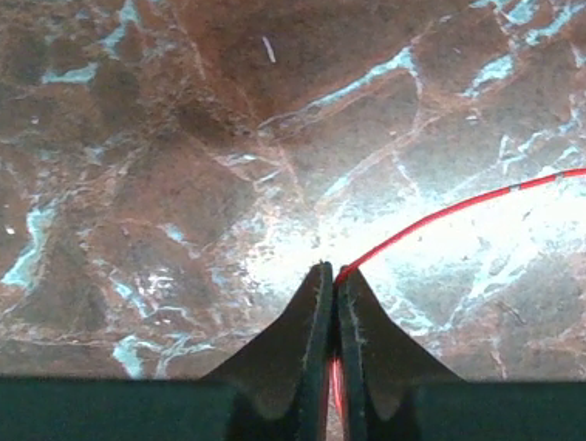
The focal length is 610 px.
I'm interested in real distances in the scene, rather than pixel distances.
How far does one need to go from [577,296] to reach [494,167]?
64mm

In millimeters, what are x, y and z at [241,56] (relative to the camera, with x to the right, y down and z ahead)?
(-14, -46, 168)

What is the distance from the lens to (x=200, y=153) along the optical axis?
179mm

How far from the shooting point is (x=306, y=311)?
109 millimetres

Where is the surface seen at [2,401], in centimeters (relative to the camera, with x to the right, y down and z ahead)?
(-1.6, 1.0, 3.5)

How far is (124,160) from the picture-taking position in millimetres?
178

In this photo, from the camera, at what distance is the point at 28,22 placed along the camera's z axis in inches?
6.28

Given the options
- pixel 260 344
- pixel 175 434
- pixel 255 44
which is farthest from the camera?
pixel 255 44

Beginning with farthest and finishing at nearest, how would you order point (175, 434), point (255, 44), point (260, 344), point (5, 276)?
point (5, 276) > point (255, 44) > point (260, 344) > point (175, 434)

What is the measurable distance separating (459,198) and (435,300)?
0.039 meters

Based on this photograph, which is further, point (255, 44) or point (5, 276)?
point (5, 276)

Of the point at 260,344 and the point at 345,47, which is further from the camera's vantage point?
the point at 345,47

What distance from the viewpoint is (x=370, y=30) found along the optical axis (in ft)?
0.550

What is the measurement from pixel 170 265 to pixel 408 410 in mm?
165

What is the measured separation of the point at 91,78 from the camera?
0.167 m

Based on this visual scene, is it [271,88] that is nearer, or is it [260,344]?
[260,344]

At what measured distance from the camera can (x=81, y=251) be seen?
0.189m

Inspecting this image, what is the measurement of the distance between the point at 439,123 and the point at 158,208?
0.089 m

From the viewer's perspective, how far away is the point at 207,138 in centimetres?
17.7

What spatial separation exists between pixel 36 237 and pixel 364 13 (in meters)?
0.116

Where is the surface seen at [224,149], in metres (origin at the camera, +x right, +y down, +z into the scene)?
(-0.020, -0.021, 0.179)

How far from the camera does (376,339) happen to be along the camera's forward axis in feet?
0.312

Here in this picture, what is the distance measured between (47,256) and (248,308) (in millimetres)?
64
